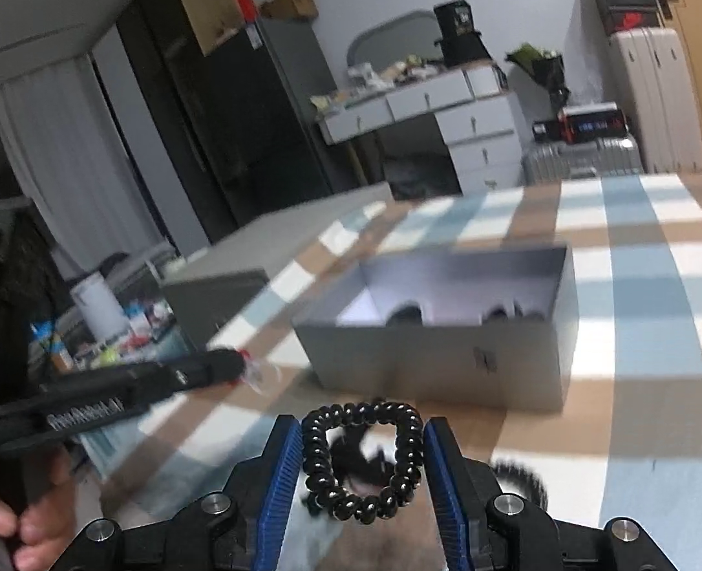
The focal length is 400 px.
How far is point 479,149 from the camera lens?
1658 millimetres

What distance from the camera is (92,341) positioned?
1.145 meters

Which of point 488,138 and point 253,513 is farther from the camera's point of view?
point 488,138

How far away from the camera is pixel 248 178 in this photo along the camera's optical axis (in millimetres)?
2422

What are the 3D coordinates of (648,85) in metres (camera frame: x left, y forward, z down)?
(-1.121, 1.074, -0.811)

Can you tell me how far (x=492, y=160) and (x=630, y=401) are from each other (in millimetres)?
1675

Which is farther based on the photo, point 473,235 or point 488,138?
point 488,138

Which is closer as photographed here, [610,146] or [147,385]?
[147,385]

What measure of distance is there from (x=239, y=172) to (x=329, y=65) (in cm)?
89.4

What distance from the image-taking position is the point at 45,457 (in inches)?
5.30

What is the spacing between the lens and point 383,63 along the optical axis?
2001 millimetres

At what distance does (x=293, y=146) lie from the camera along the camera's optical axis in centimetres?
209.4

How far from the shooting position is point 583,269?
0.319 m

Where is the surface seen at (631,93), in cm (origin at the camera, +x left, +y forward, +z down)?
(-108.8, 115.3, -79.7)

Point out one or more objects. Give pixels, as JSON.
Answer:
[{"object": "black spiral hair tie", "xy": [364, 462]}]

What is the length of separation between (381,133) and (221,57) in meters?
1.076

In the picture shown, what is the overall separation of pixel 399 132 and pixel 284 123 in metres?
0.671

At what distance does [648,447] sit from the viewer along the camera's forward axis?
146 mm
